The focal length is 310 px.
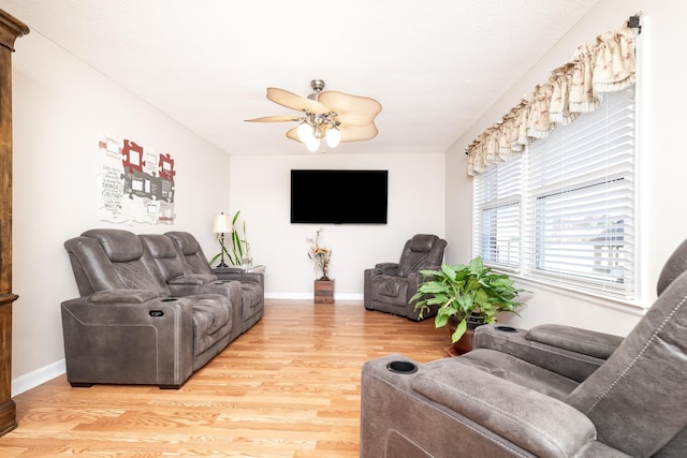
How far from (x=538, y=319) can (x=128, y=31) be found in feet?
12.0

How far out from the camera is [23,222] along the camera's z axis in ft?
6.88

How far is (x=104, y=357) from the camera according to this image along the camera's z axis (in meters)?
2.11

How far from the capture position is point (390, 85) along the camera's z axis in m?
2.84

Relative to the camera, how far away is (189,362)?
220 centimetres

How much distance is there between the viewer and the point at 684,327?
0.62 metres

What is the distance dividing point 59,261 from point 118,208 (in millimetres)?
689

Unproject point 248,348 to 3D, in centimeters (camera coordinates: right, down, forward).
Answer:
(-88, 111, 290)

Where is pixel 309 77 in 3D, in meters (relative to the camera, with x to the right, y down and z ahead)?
(-0.29, -1.31, 2.70)

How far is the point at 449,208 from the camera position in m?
4.91

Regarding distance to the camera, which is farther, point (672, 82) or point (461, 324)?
point (461, 324)

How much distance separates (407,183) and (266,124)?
2458 millimetres

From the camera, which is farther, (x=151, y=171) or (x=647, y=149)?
(x=151, y=171)

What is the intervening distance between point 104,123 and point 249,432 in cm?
278

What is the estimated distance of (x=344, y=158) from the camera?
519cm

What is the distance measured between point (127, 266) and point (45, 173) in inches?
34.1

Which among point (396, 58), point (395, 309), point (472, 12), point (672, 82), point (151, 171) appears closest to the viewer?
point (672, 82)

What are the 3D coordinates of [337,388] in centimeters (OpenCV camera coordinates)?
(-4, 109, 212)

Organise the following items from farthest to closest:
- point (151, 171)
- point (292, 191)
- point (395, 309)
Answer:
1. point (292, 191)
2. point (395, 309)
3. point (151, 171)

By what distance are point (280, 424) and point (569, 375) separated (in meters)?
1.44

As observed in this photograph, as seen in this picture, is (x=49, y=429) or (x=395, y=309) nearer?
(x=49, y=429)

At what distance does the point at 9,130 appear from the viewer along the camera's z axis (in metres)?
1.62

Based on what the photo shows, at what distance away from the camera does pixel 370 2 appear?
1.85m
